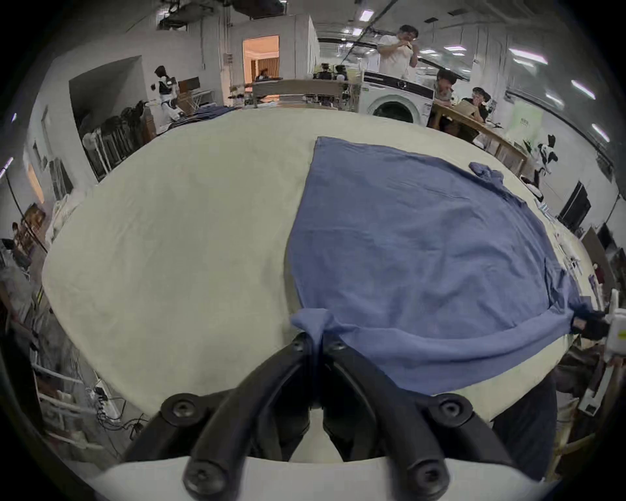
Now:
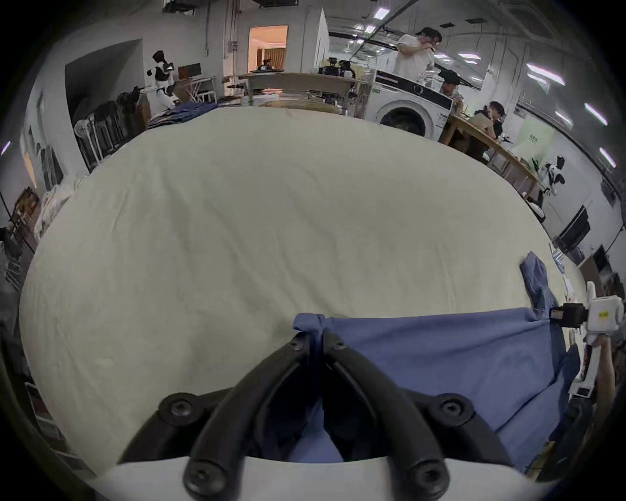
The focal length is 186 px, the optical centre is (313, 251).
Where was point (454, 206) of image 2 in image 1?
[424, 154]
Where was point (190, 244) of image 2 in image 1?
[252, 161]
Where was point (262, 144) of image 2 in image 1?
[283, 126]
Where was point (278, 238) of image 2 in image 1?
[307, 157]
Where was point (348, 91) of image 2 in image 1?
[342, 93]
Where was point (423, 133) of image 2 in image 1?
[411, 123]
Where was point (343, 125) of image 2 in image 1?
[339, 115]
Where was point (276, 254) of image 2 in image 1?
[307, 161]
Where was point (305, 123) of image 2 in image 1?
[310, 115]
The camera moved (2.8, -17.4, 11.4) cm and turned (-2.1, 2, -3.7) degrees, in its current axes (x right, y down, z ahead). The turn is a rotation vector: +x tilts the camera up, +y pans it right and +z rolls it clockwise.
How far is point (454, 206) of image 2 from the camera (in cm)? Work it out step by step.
Same point in image 1: (424, 154)
Lens distortion: too large to triangulate
Estimated depth ~ 29.9 cm
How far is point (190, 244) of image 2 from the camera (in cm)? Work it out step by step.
Same point in image 1: (252, 161)
Lens distortion: too large to triangulate
Estimated depth ~ 18.0 cm
